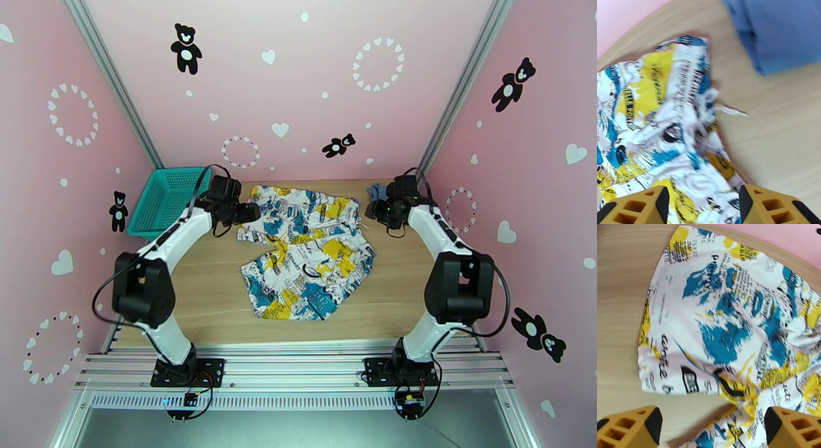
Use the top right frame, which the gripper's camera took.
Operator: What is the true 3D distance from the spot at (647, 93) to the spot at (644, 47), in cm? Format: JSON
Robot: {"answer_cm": 11.7}
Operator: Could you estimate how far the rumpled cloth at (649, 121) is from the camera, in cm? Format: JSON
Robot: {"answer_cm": 24.9}
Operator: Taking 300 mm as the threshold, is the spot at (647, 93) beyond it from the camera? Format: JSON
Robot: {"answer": false}
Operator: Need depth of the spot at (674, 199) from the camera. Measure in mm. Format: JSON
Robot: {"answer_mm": 219}
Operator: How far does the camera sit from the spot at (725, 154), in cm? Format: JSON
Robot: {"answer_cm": 21.9}
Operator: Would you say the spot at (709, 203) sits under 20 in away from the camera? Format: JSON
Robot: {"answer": true}
